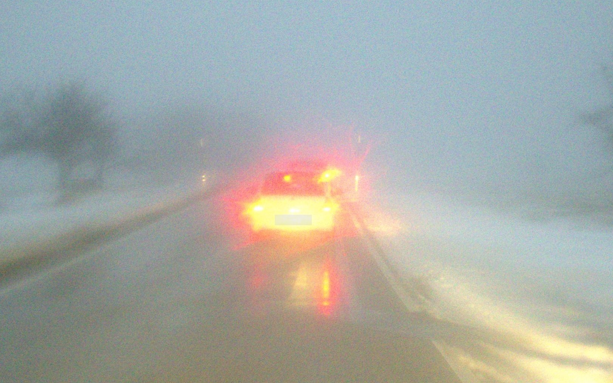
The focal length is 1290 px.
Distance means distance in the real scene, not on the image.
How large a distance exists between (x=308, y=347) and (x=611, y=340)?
247 centimetres

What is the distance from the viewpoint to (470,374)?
30.7 ft

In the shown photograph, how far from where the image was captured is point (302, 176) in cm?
2411

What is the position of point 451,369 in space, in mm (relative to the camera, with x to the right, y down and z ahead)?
(1063, 1300, 9516)

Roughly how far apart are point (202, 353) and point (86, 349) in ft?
3.30

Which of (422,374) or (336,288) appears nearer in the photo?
(422,374)

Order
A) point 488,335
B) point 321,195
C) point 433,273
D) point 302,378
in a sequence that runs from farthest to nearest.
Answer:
point 321,195 > point 433,273 > point 488,335 > point 302,378

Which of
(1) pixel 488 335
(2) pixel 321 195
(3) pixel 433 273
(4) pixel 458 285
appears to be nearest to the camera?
(1) pixel 488 335

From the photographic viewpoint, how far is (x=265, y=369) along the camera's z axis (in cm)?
965

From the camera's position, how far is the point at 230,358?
9986mm

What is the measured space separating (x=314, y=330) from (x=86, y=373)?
2982 mm

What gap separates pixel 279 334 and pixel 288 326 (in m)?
0.59

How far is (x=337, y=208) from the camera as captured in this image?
23.8 m

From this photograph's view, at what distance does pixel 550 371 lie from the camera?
9.28 meters

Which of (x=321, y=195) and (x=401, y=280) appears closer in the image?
(x=401, y=280)

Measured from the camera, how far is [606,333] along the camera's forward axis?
36.4ft

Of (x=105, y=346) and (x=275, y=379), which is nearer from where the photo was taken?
(x=275, y=379)

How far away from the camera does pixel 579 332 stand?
429 inches

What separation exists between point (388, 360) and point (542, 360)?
119cm

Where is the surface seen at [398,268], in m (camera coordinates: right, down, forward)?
(1.36, 1.14, 19.11)

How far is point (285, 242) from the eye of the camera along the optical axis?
77.8ft

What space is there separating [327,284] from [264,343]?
1281 centimetres

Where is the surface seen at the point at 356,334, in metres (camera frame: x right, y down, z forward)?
(0.44, 1.27, 11.60)
